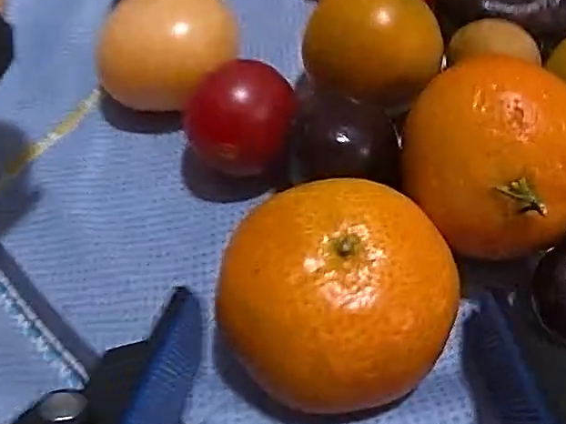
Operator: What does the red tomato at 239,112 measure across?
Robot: approximately 2.8cm
